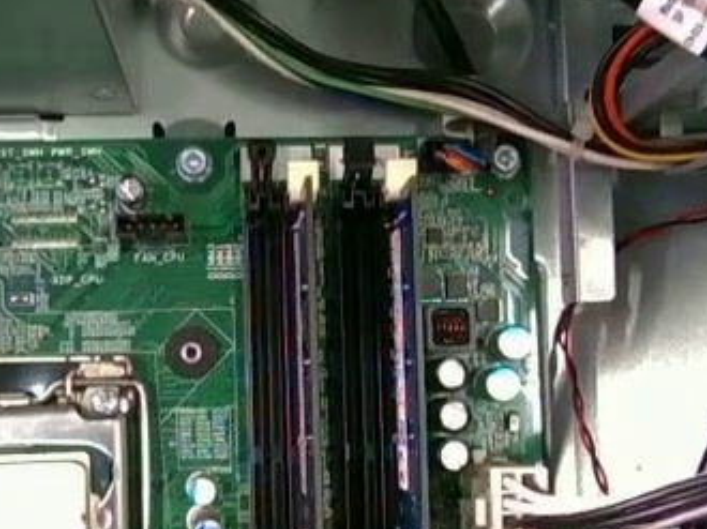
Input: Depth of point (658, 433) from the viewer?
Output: ~218 mm.
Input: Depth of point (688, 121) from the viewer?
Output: ~209 mm.
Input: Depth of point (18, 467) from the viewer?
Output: ~176 mm.
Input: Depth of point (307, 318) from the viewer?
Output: ~191 mm.
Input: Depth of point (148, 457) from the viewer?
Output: ~181 mm.
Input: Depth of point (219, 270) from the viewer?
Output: ~195 mm.
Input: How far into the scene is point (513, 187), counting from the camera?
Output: ~207 mm.
